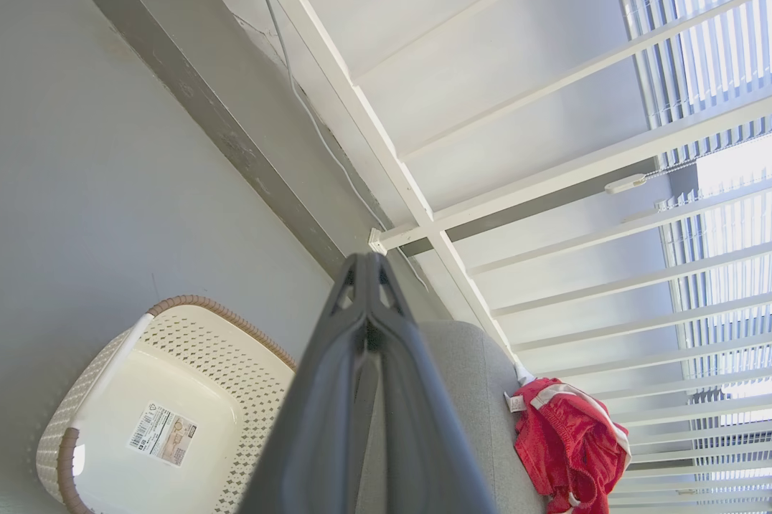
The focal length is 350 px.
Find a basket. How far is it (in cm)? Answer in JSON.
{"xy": [161, 423], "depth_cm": 44.2}
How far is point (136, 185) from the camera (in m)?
0.52
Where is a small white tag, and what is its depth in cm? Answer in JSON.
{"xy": [514, 401], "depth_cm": 59.9}
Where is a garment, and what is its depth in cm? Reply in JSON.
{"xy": [572, 443], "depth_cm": 52.3}
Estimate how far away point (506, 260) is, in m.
0.95
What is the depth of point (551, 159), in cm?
96.8
